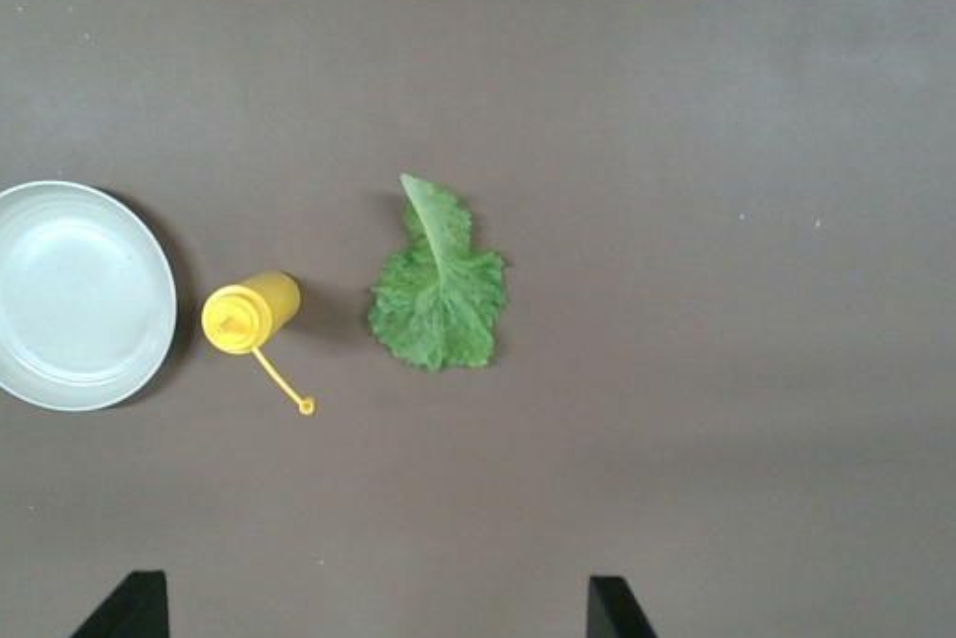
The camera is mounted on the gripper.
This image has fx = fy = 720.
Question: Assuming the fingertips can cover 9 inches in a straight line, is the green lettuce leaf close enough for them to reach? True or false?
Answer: False.

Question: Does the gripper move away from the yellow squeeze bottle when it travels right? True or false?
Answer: True.

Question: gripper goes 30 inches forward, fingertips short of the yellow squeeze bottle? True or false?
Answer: False.

